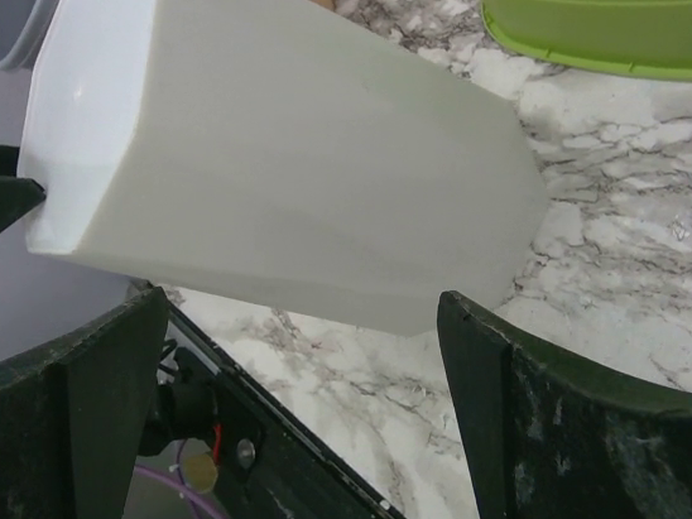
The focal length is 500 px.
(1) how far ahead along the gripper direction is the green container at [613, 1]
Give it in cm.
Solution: 20.0 cm.
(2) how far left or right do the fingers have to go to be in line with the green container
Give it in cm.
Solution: 17.4 cm to the right.
